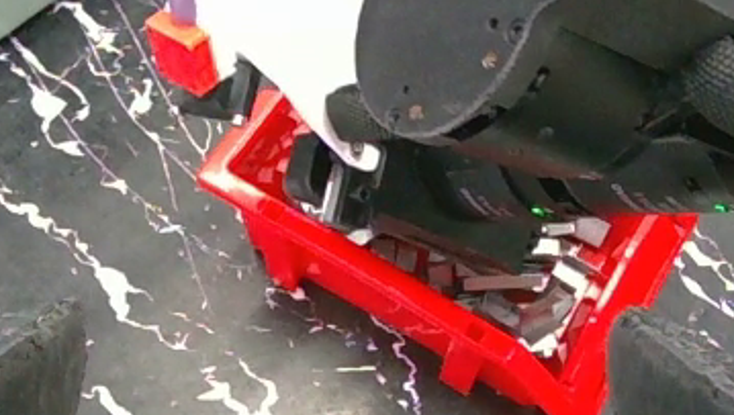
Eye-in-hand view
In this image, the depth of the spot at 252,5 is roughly 0.241 m.
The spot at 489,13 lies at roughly 0.176 m from the camera.
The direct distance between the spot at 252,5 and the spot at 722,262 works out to 0.273 m.
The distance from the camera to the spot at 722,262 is 0.412 m.
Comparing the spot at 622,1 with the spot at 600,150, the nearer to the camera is the spot at 622,1.
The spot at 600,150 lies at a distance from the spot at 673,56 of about 0.027 m.
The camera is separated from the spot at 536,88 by 0.178 m.
